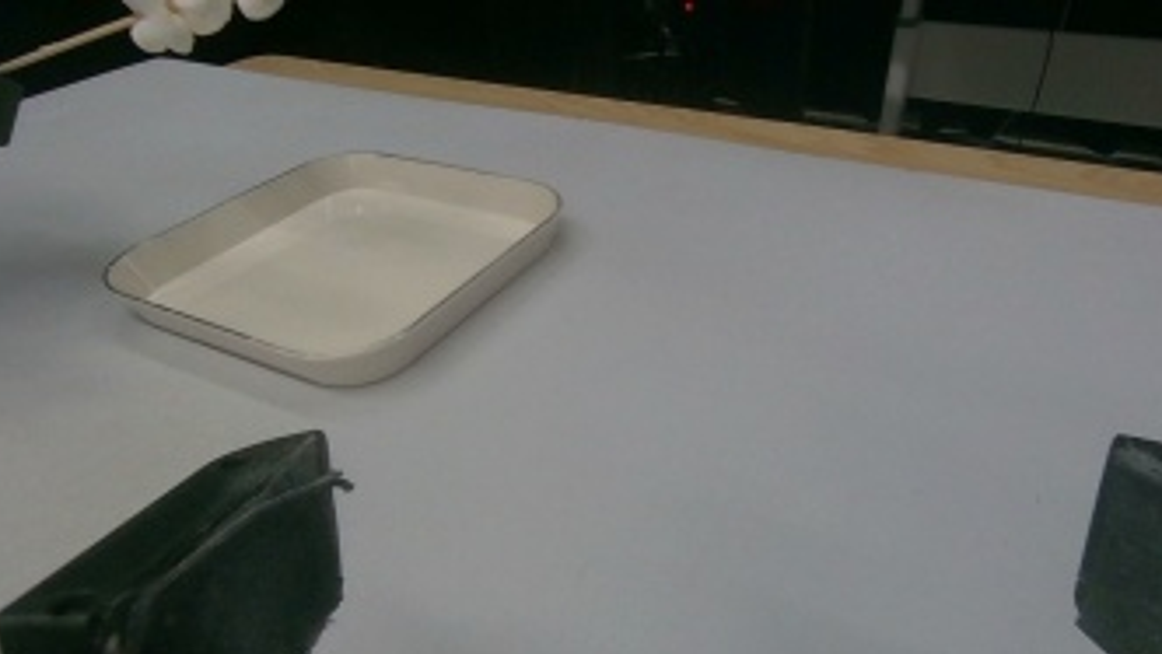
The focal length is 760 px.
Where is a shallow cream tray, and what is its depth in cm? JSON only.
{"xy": [323, 274], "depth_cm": 32.9}
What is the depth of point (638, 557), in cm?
20.6
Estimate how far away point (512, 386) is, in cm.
26.7
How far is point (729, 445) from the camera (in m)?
0.238
